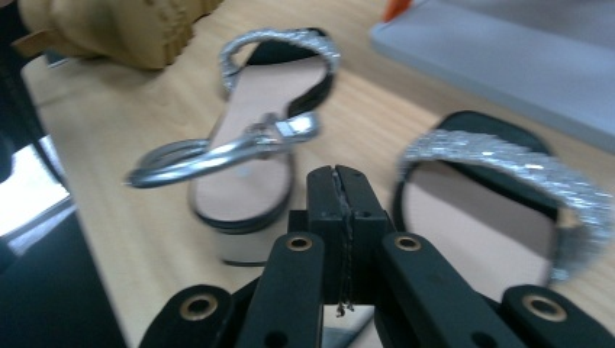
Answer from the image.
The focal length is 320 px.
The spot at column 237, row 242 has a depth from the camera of 19.3 cm.
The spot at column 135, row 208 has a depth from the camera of 21.9 cm.
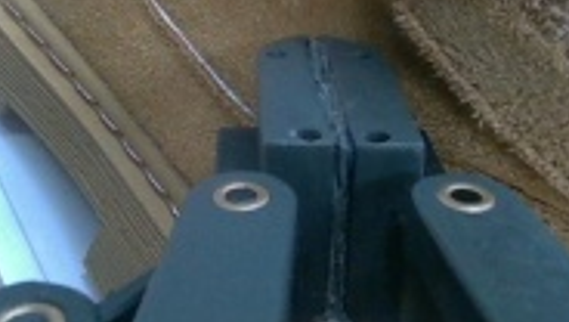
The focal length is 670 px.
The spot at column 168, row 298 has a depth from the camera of 6.2 cm.
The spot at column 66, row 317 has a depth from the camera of 6.2 cm.
